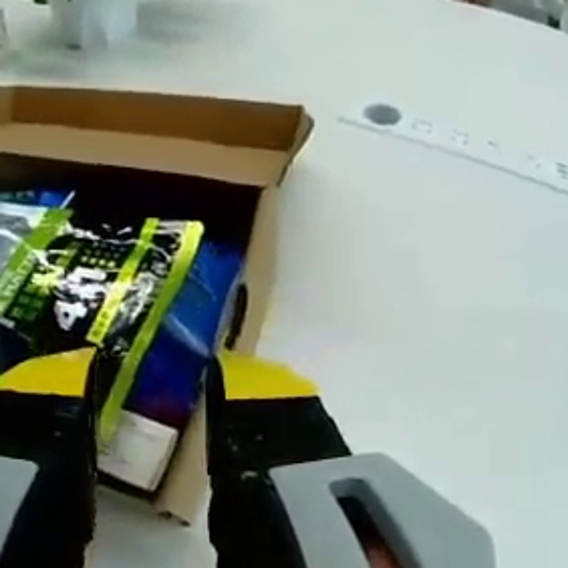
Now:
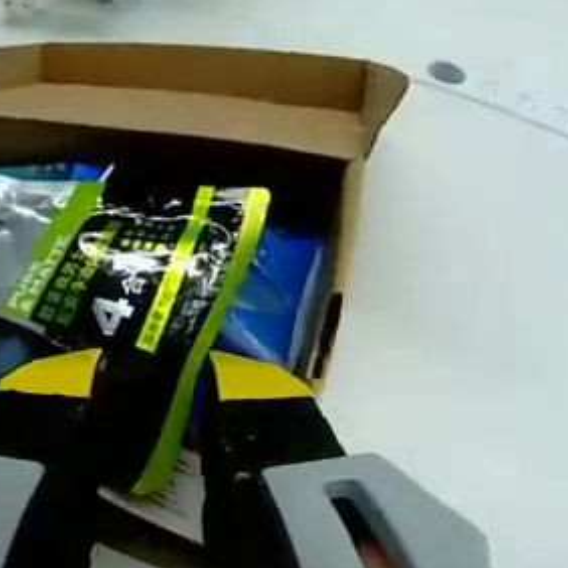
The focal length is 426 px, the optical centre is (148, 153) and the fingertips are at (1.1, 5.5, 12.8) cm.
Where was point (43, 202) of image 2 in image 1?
[16, 222]
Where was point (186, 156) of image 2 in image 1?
[134, 185]
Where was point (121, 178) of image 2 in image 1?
[81, 203]
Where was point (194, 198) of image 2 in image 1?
[142, 227]
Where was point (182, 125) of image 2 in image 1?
[132, 161]
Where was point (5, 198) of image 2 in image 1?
out of view
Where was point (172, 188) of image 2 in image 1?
[121, 210]
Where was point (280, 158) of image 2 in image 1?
[209, 186]
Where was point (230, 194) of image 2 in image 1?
[171, 224]
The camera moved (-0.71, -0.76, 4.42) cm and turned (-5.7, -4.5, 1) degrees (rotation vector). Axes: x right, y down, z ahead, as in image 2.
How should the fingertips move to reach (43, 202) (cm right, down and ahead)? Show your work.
In image 1: (16, 222)
Lens distortion: too large to triangulate
Depth ≈ 20.1 cm
Right of the camera ≈ -5.1 cm
Down from the camera ≈ 2.4 cm
From the fingertips = (right, down, depth) − fingertips = (-5.1, 2.4, 20.1) − (1.1, 5.5, 12.8) = (-6.2, -3.1, 7.3) cm
Is that point where the fingertips would close? no
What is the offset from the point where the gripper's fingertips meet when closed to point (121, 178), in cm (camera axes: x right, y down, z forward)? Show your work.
In image 1: (81, 203)
Lens distortion: small
With the camera's turn undone = (81, 203) rotated by (5.7, 4.5, -1) degrees = (116, 161)
Parallax in y = 161 − 178 = -17 px
Pixels from centre = 161 − 153 = 8 px
Depth = (focal length × move down − pixels from centre × move ahead) / parallax = (426 × (-0.76) − 8 × 4.42) / (-17) = (-323.76 − 35.36) / (-17) = -359.12 / (-17) = 21.1 cm
Right of the camera = (x − centre x) × depth / focal length = (121 − 148) × 21.1 / 426 = -1.3 cm
Down from the camera = (y − centre y) × depth / focal length = (178 − 153) × 21.1 / 426 = 1.2 cm
From the fingertips = (right, down, depth) − fingertips = (-1.3, 1.2, 21.1) − (1.1, 5.5, 12.8) = (-2.4, -4.3, 8.3) cm
Is that point where the fingertips would close? no
